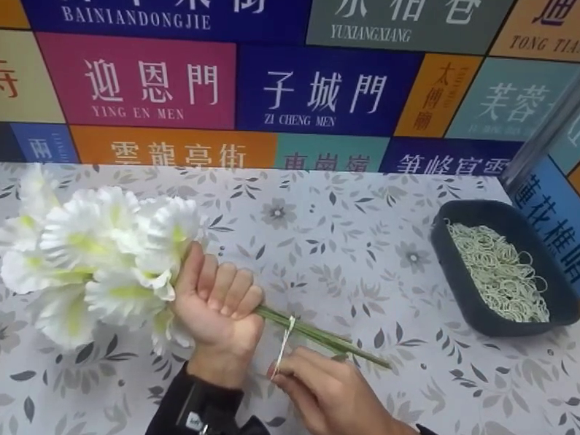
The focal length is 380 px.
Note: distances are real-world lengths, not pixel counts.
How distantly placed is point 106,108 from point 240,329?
498 millimetres

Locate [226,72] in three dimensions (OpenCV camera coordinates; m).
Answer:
(-0.106, -0.238, 0.635)

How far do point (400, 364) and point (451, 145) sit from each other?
46.3 cm

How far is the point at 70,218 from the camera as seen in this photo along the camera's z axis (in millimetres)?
326

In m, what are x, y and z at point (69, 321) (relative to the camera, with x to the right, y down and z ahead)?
(-0.226, 0.106, 0.375)

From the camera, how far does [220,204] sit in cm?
70.9

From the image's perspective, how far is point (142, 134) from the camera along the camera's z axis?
0.707 m

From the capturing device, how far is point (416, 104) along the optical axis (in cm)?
72.0

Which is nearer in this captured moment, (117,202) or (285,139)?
(117,202)

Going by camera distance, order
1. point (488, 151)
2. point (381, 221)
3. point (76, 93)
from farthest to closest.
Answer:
1. point (488, 151)
2. point (381, 221)
3. point (76, 93)

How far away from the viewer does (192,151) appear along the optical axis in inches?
29.35

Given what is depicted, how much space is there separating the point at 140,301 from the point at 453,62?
24.22 inches

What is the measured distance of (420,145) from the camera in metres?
0.797

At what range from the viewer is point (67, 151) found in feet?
2.324

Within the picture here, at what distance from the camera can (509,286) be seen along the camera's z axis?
0.652 meters

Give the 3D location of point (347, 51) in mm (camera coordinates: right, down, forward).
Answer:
(91, -265, 634)

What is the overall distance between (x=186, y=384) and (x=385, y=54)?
0.574m

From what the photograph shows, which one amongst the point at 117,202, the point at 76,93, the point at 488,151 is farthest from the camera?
the point at 488,151

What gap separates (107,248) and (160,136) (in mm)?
406

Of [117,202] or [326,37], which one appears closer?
[117,202]

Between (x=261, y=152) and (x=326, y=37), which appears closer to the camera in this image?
(x=326, y=37)

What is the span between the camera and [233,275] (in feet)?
1.271

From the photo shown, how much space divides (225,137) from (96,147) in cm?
24.5
